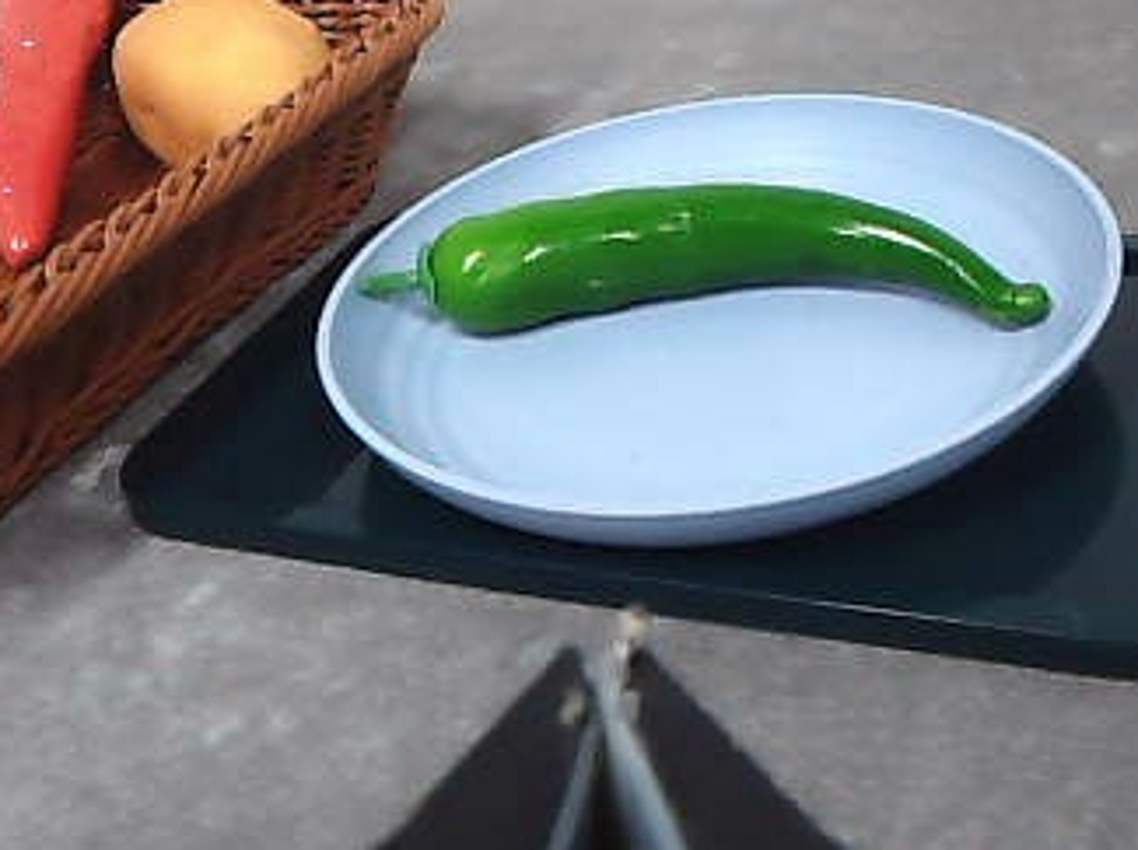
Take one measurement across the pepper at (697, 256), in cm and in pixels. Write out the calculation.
Real size: about 14.5 cm
Opposite edges: (418, 261), (974, 253)
Size in the image = sqrt((974 - 418)^2 + (261 - 253)^2) = 556 px
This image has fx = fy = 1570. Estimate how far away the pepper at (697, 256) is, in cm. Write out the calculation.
Distance from the camera = focal length * real size / size in the image = 1570 * 14.5 / 556 = 40.9 cm
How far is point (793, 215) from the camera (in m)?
0.412
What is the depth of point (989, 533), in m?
0.328
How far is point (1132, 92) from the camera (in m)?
0.514
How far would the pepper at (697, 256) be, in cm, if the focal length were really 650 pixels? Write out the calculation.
Distance from the camera = focal length * real size / size in the image = 650 * 14.5 / 556 = 17.0 cm
